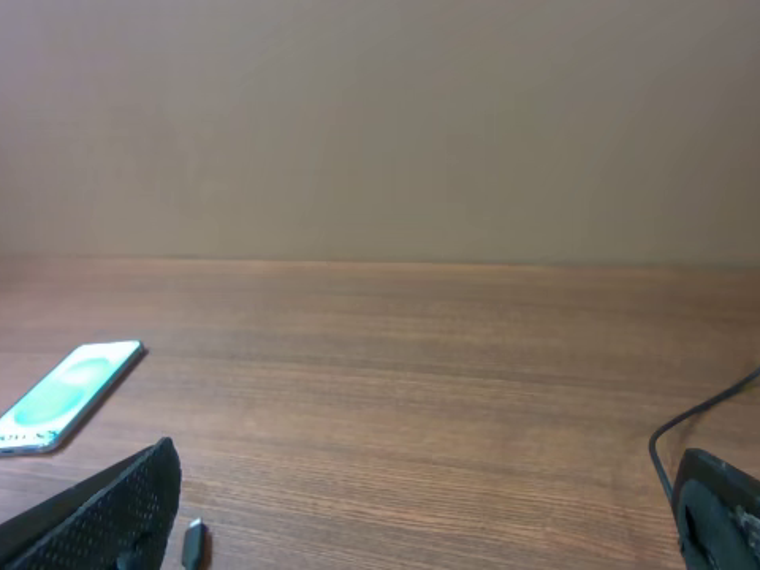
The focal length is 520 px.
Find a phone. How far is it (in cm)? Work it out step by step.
Pixel: (40, 421)
Edges: (2, 455), (129, 340)
Size in pixels = sqrt((129 - 2)^2 + (455 - 340)^2) = 171 px
Physical size: about 14.1 cm
Distance from the camera = focal length * physical size / size in pixels = 520 * 14.1 / 171 = 42.9 cm
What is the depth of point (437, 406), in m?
0.393
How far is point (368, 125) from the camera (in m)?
0.587
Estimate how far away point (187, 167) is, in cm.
66.1
